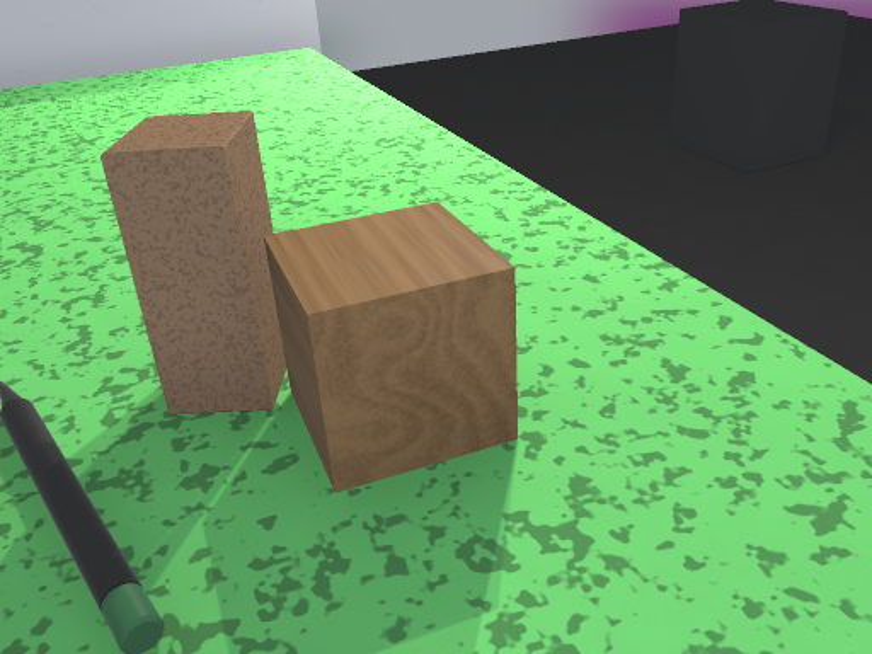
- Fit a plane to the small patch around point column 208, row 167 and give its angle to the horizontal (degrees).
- 90 deg
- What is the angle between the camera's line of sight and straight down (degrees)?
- 61 deg
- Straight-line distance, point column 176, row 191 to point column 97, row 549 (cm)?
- 10 cm
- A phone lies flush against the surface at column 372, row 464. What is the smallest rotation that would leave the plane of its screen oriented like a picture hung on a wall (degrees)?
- 0 deg
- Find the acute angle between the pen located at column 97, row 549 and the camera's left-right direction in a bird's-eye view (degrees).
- 53 deg
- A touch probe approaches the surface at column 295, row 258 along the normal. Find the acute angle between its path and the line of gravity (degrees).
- 0 deg
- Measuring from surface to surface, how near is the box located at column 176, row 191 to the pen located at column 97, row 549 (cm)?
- 4 cm
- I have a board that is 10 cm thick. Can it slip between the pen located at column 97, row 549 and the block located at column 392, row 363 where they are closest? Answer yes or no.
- no
